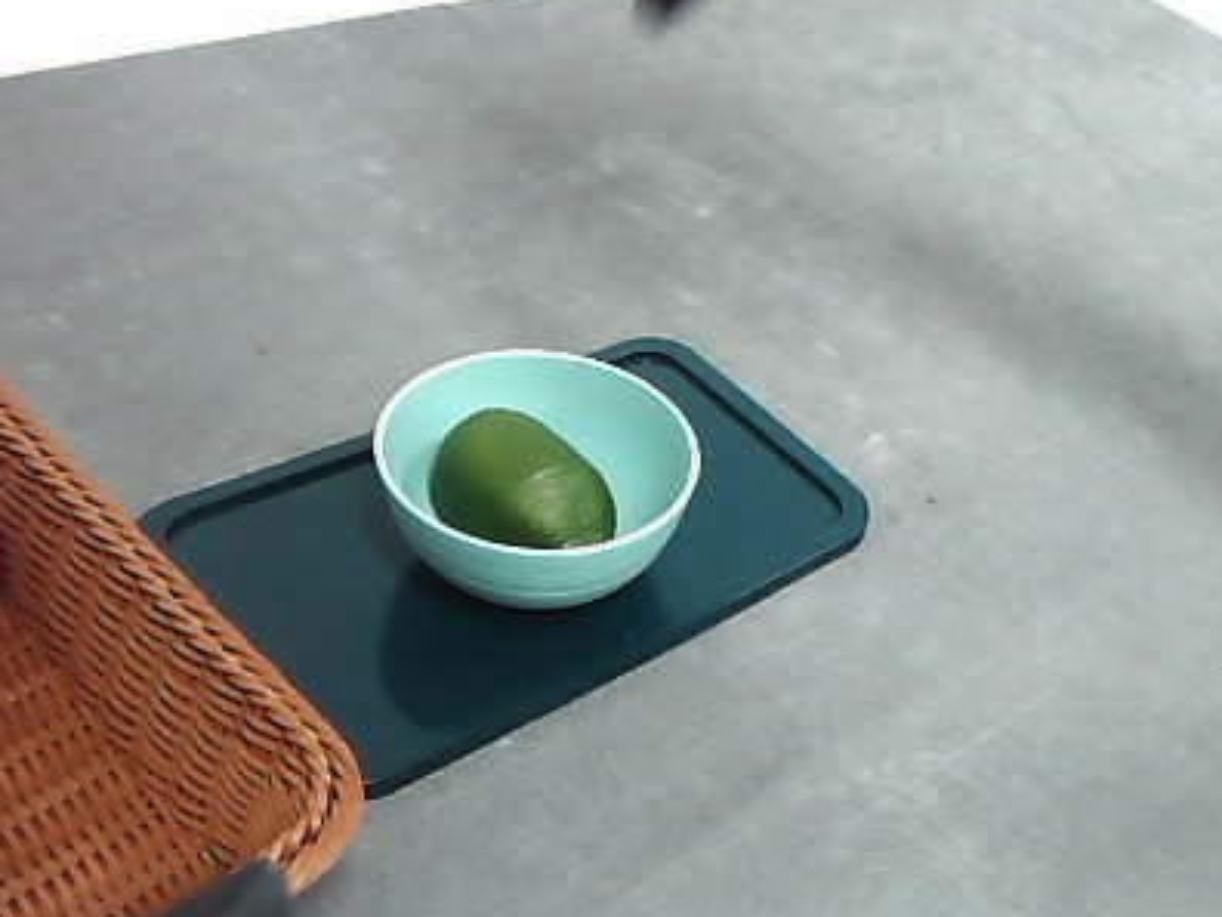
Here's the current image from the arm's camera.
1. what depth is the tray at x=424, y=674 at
Looks like 51.9 cm.
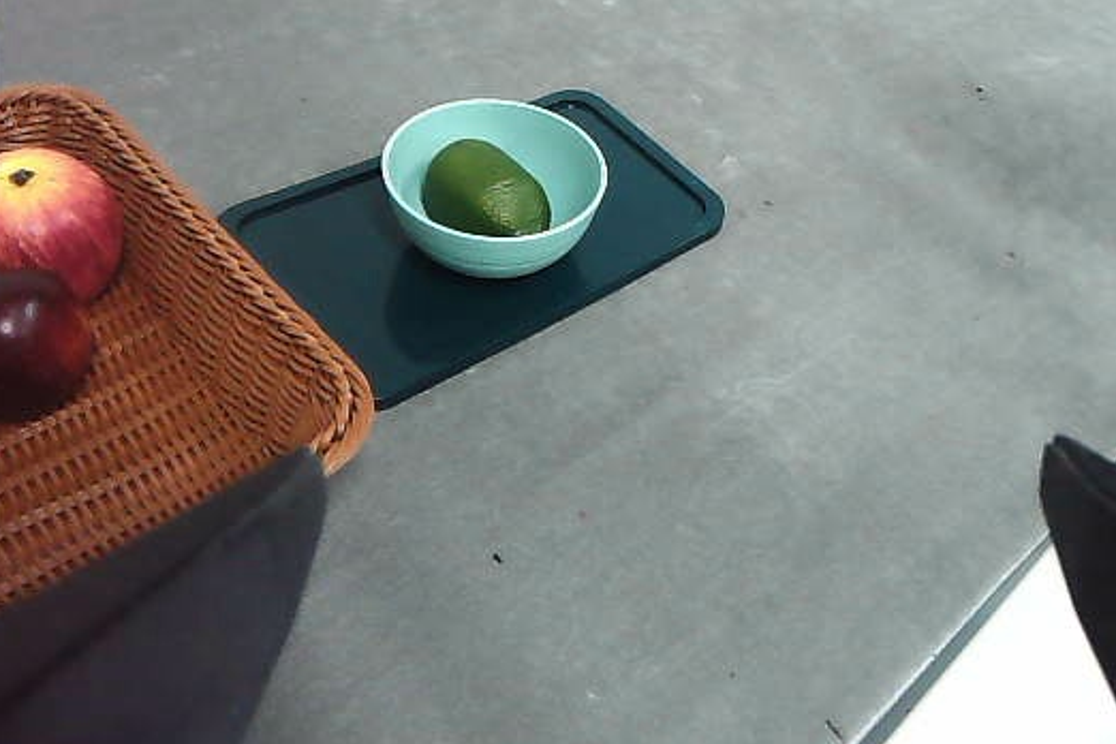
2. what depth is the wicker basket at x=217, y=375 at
Looks like 45.7 cm.
